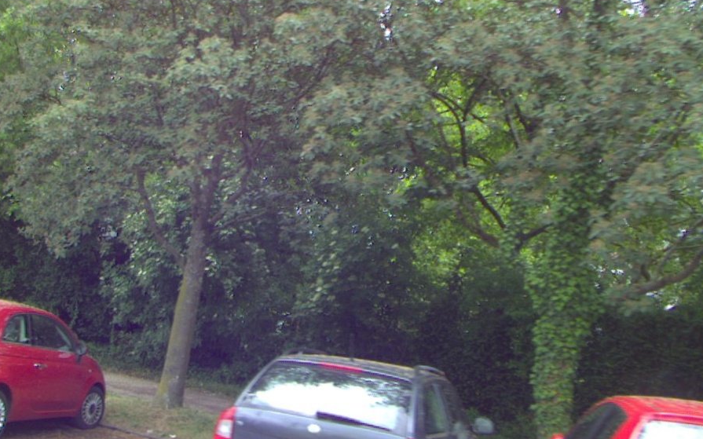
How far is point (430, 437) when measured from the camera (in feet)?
17.1

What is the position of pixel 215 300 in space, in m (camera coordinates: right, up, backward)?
(-2.97, -1.69, -16.68)

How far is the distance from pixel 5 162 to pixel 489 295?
40.8ft

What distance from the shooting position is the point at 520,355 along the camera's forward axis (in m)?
14.6

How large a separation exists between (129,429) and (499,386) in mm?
7539

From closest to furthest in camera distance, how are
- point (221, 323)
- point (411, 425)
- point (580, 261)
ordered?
point (411, 425) → point (580, 261) → point (221, 323)

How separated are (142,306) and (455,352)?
732 cm

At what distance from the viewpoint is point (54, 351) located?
878 cm

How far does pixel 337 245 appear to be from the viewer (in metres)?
16.1

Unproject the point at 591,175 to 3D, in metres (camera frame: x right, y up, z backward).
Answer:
(2.57, 0.42, -9.24)

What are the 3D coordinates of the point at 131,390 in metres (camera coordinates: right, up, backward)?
(-4.18, -3.12, -14.14)

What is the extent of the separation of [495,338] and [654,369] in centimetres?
267

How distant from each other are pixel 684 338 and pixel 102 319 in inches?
495

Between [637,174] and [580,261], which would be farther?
[580,261]

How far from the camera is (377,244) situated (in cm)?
1565

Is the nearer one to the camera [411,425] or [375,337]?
[411,425]

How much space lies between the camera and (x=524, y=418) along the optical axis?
14.8 m

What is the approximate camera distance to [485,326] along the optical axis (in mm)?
14943

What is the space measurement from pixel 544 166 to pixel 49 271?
1431 cm

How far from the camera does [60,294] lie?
61.1ft

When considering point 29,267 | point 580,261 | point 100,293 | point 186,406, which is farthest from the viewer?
point 29,267

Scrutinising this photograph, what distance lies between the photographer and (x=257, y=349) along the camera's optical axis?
16.5 meters

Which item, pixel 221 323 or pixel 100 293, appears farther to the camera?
pixel 100 293
